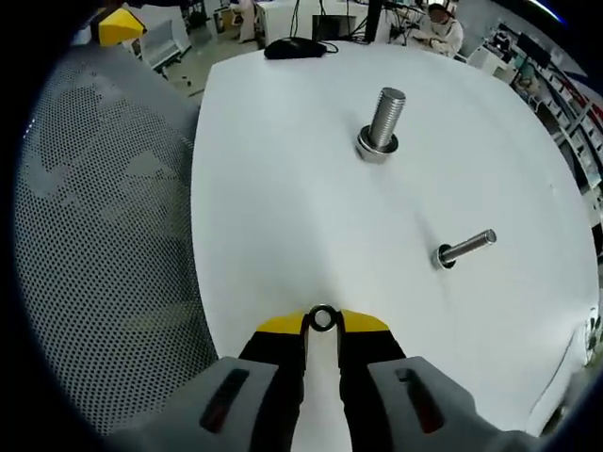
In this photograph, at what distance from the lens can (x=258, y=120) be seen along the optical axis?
19.1cm

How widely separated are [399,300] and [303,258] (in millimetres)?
75

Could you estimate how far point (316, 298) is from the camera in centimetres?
12.7

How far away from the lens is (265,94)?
0.211m

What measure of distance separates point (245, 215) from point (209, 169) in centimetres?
6.8

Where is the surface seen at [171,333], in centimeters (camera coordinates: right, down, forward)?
(-11.8, 9.1, 11.4)

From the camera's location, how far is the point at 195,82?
5.452ft

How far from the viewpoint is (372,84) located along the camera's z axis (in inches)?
8.81

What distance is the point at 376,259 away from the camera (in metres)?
0.137

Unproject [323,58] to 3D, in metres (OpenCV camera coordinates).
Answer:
(0.015, -0.289, 0.258)

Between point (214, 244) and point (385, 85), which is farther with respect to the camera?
point (385, 85)

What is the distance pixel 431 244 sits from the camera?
14.0 centimetres

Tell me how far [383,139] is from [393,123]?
0.68 inches

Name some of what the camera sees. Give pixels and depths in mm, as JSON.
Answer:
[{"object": "thin stud", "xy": [464, 249], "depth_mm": 102}, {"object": "thick stud", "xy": [382, 122], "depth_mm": 133}, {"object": "washer", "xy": [321, 318], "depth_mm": 121}]

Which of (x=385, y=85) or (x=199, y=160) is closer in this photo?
(x=199, y=160)

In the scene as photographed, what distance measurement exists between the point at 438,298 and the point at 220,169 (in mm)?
217

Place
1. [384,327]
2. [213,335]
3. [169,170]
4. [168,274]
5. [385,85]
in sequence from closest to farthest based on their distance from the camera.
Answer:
1. [384,327]
2. [213,335]
3. [168,274]
4. [169,170]
5. [385,85]

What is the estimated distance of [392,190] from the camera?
0.158 m
